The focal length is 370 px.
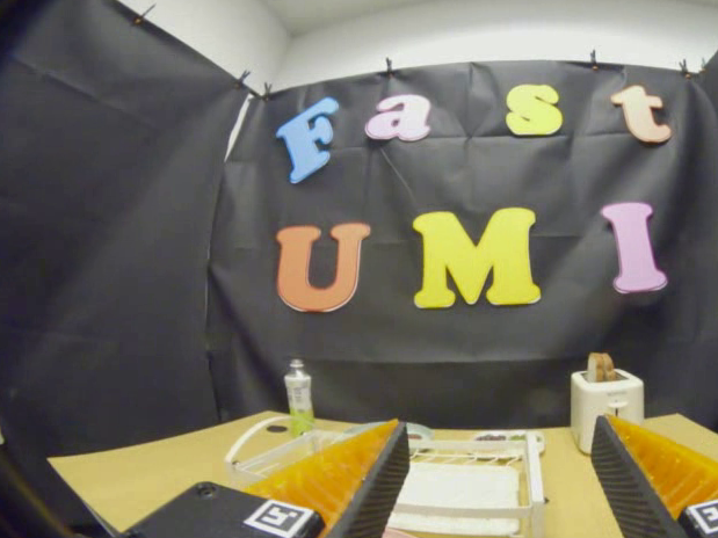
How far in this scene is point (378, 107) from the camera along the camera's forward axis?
126.6cm

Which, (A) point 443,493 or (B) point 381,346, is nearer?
(A) point 443,493

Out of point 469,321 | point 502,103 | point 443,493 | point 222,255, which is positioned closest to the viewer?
point 443,493

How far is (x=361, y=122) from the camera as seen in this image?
1.274m

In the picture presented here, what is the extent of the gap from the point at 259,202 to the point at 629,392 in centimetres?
128.2

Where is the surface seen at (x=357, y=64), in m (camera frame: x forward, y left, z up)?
(1.585, 0.110, 1.126)

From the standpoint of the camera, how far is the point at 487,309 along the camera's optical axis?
96.9 centimetres

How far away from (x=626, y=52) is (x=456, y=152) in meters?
0.985

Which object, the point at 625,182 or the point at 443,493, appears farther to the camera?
the point at 625,182

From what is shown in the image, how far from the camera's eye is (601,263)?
87.8cm

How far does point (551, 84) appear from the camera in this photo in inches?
42.03

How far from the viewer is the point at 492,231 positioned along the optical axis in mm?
1022

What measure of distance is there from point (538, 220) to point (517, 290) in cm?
24.8

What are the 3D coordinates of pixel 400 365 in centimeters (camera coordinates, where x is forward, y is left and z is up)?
(100.6, -10.4, -30.5)

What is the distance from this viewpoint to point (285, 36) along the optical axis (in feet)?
6.157

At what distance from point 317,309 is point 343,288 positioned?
0.113 metres

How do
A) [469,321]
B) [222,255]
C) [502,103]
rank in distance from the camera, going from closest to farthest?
[469,321] → [502,103] → [222,255]

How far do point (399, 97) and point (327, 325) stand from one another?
36.73 inches

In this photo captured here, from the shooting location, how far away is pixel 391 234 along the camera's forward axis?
111.9 centimetres

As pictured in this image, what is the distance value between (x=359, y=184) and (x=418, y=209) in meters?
0.230

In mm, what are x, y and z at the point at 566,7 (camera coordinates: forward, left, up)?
(1229, -849, 1578)

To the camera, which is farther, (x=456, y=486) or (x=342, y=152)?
(x=342, y=152)

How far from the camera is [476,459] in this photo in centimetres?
59.5
